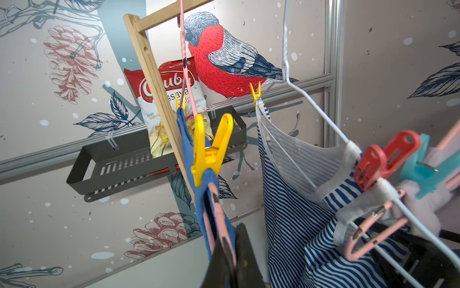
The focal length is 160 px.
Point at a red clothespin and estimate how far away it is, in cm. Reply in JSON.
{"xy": [365, 177], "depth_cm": 14.6}
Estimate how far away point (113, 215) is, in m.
0.542
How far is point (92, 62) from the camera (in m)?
0.415
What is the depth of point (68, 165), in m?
0.462
